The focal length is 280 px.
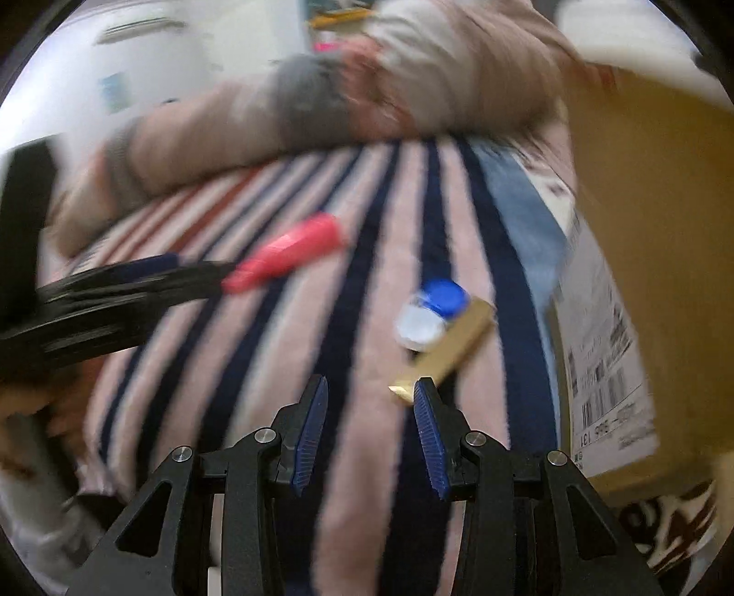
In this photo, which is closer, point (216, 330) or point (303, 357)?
point (303, 357)

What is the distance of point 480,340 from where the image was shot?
184 mm

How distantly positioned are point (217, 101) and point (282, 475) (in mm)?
682

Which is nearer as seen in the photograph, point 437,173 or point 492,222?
point 492,222

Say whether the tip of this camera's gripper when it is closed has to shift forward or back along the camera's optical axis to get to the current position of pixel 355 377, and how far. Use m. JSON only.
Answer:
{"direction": "forward", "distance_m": 0.053}

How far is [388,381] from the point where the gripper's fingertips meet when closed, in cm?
5.0

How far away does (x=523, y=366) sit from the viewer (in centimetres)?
16.6

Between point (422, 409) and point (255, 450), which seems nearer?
point (255, 450)

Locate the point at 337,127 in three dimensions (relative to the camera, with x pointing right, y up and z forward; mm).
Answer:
(-57, 367, 471)

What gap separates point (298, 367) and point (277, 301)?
0.075 metres

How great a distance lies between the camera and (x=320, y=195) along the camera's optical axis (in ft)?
1.236

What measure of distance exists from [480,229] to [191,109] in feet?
2.159

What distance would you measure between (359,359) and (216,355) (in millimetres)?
123

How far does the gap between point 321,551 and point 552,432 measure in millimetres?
150

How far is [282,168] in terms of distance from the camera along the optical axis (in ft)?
1.642

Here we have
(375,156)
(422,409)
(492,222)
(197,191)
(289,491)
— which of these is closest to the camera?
(289,491)

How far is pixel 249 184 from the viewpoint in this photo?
0.478 m

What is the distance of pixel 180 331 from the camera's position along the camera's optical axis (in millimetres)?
235

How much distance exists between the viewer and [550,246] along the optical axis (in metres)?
0.232

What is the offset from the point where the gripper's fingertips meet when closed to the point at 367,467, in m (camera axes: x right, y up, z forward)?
(0.000, -0.050, 0.012)

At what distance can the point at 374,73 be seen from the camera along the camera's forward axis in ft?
1.253

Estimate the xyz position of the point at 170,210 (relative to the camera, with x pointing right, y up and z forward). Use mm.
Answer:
(-434, 227, 486)

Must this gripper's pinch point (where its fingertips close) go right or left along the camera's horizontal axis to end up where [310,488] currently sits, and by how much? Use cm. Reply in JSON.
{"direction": "left", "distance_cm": 3.3}

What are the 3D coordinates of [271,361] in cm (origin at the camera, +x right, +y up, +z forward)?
(-7.0, -3.6, 19.9)

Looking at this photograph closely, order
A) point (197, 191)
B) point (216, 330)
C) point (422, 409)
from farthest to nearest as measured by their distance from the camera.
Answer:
1. point (197, 191)
2. point (216, 330)
3. point (422, 409)

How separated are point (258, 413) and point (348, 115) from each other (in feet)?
1.734

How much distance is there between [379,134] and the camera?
48.1cm
